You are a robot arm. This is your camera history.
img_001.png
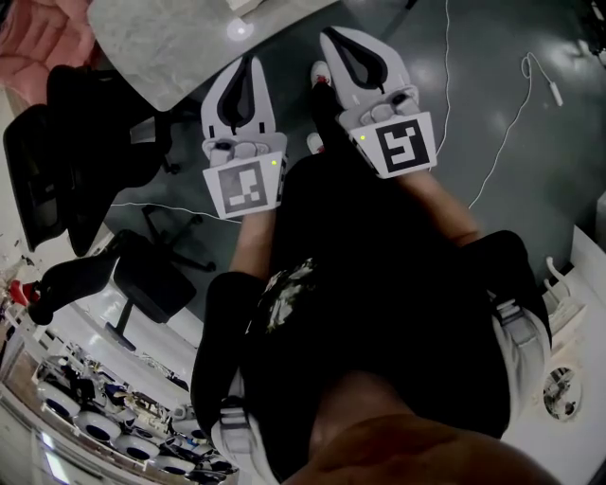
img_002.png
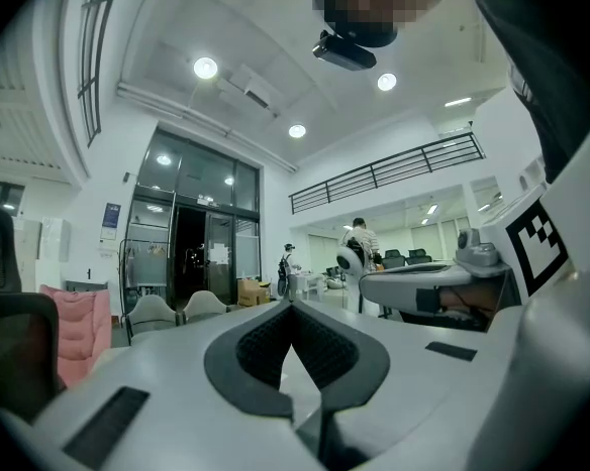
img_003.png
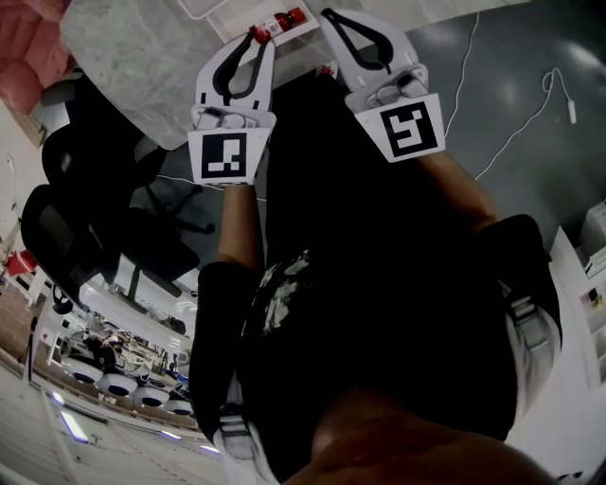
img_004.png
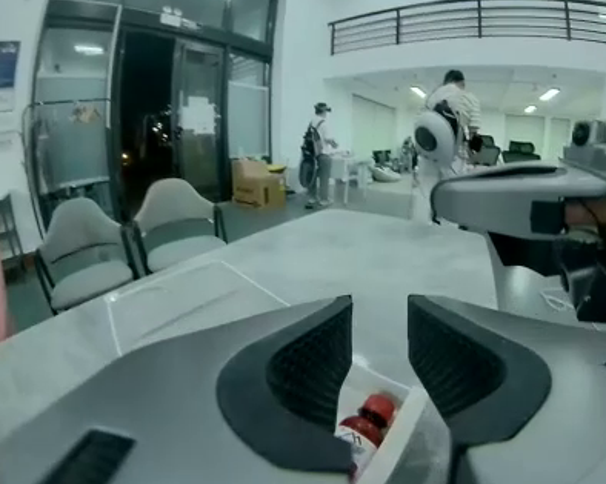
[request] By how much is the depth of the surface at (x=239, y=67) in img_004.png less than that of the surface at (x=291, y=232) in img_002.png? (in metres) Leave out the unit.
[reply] 2.51
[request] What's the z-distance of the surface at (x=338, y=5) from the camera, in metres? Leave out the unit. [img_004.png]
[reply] 3.55
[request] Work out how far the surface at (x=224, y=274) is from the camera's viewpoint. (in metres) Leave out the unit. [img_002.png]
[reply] 3.92
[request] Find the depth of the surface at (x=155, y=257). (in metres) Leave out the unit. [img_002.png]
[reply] 2.52
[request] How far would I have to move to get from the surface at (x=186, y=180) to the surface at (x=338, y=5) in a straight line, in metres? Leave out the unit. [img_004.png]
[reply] 4.96
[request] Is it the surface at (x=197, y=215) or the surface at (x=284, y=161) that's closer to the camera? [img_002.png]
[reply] surface at (x=197, y=215)
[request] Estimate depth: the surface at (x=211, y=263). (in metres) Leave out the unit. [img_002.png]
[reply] 3.66
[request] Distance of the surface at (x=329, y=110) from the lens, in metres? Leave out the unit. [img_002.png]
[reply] 4.36
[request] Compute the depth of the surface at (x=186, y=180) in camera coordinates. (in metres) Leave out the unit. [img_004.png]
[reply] 3.55
